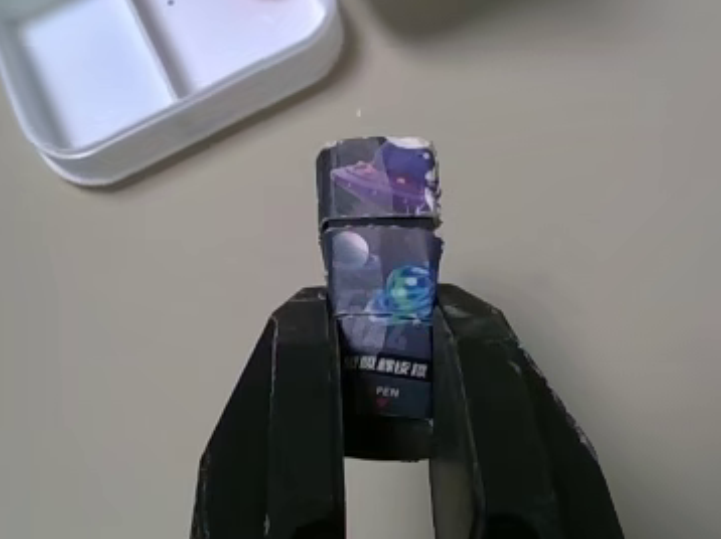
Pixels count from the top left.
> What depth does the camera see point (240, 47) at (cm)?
About 21.0cm from the camera.
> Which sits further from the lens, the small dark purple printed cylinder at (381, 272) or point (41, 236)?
That's point (41, 236).
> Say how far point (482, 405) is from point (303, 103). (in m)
0.132m or so.
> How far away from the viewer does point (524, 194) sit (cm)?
19.6cm or so.
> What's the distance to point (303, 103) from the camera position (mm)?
Close to 207mm.
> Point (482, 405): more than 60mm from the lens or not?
yep
